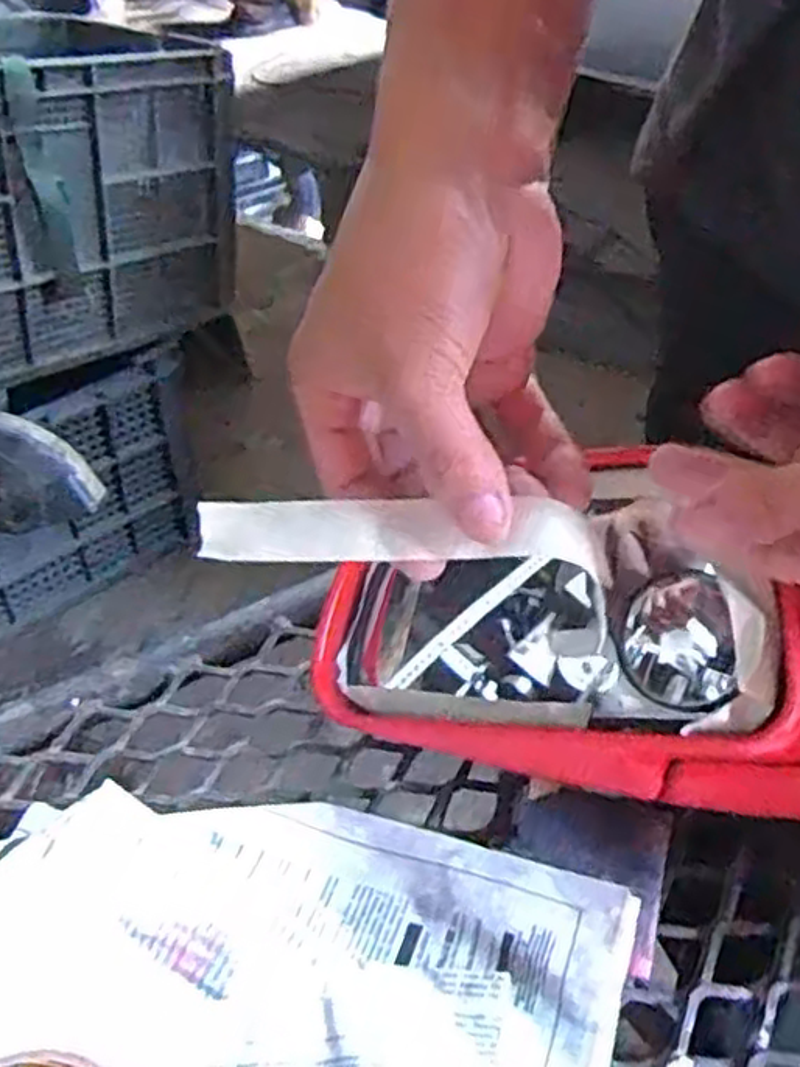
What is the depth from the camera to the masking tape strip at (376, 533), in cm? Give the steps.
Opposite edges: (198, 520), (599, 541)
Actual size across the line of sight ≈ 11.8 cm
Size in pixels = sqrt((599 - 198)^2 + (541 - 520)^2) = 402 px
Focal length ≈ 950 px
Distance from the camera = focal length * actual size / size in pixels = 950 * 11.8 / 402 = 27.9 cm
